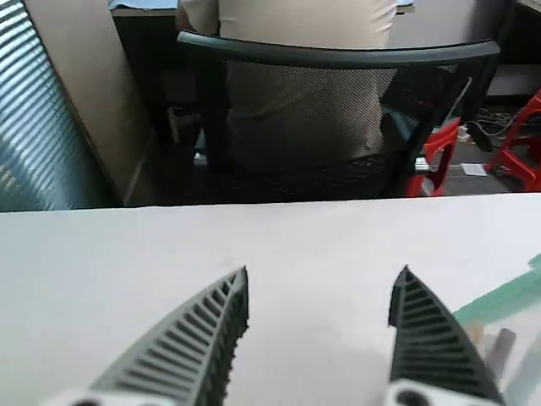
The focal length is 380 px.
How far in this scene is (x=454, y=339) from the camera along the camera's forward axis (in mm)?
89

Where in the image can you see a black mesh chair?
(338,110)

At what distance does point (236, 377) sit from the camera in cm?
33.1

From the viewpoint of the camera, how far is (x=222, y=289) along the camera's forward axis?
112 millimetres

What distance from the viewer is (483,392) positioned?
0.07m

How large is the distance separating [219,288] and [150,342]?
0.085 ft

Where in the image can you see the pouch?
(507, 313)

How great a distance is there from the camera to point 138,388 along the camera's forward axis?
79 millimetres

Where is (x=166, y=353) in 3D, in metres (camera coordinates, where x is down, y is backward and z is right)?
(0.035, -0.088, -0.022)

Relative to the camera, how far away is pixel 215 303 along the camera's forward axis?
102 mm

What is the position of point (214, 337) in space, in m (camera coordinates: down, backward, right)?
(0.034, -0.093, -0.011)

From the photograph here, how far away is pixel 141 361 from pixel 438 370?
0.06 meters

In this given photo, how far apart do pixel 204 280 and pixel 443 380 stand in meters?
0.34

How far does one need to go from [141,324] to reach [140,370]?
1.014ft

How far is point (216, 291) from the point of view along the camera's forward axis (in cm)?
10.8

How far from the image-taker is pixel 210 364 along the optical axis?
89 mm
